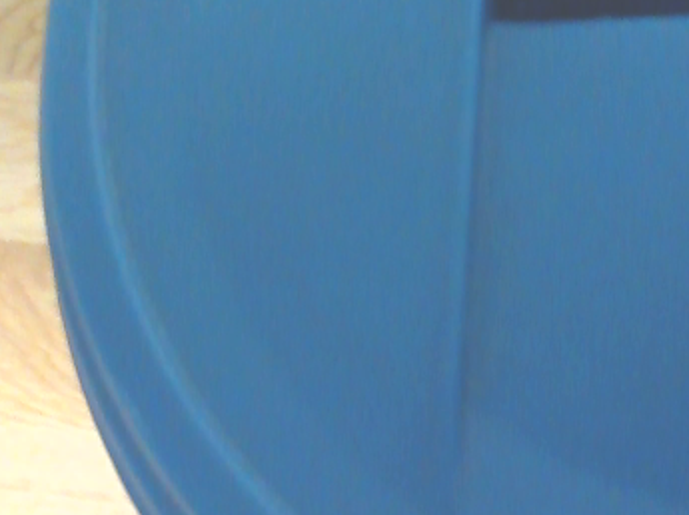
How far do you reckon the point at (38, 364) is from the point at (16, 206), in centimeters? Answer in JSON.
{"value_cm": 4.9}
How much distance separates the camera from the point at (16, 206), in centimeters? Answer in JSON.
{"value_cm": 36.3}
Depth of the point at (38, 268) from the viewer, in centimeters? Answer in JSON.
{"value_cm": 35.5}
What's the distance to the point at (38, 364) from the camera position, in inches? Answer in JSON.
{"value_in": 13.6}
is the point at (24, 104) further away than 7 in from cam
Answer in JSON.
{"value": true}
